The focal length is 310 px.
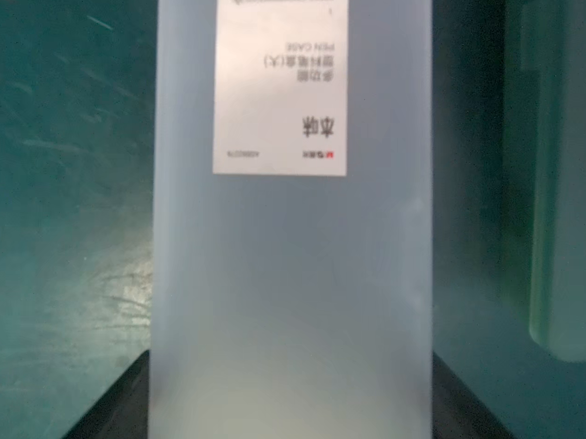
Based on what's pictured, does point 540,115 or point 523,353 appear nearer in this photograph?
point 540,115

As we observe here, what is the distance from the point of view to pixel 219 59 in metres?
0.068

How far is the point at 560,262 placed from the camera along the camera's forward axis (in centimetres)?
11.4

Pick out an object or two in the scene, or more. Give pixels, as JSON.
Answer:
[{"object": "frosted labelled case", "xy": [290, 243]}]

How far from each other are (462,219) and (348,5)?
9.2 centimetres

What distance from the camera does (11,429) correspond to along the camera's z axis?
142 millimetres

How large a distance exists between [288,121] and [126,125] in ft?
0.244

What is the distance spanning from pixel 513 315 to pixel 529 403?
42mm

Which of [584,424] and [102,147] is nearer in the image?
[102,147]

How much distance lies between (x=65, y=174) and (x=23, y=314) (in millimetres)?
61

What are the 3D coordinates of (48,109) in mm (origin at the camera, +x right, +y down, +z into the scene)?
(-92, -38, 108)

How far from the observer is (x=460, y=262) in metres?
0.132

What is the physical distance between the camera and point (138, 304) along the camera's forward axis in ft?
0.422

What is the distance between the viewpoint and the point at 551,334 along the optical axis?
0.388 ft

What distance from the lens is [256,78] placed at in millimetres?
69

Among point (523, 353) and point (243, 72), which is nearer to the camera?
point (243, 72)

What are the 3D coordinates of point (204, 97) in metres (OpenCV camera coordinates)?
(-0.021, -0.027, 0.069)

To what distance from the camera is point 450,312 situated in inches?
5.43
